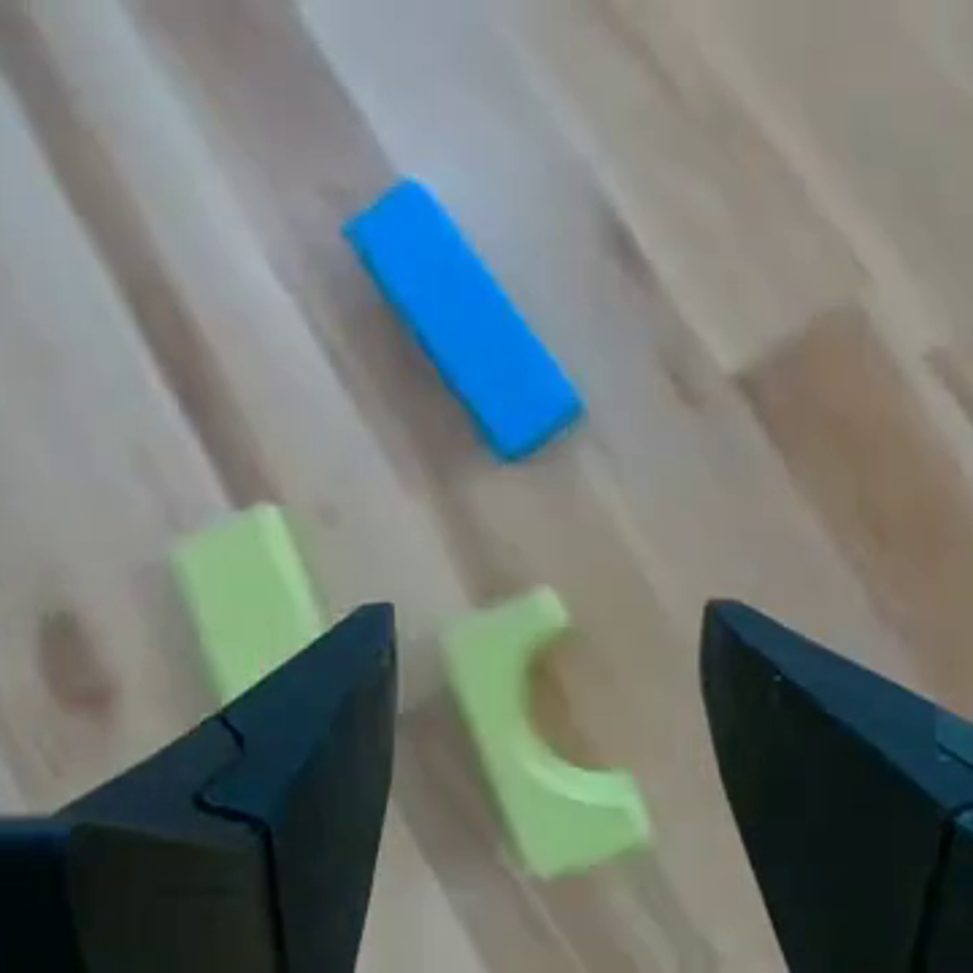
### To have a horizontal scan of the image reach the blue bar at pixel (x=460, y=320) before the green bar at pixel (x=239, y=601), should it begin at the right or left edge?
Right

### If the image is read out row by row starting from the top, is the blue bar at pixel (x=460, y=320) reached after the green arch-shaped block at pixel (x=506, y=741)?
No

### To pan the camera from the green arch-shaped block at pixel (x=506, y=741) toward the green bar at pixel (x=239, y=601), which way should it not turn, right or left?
Right

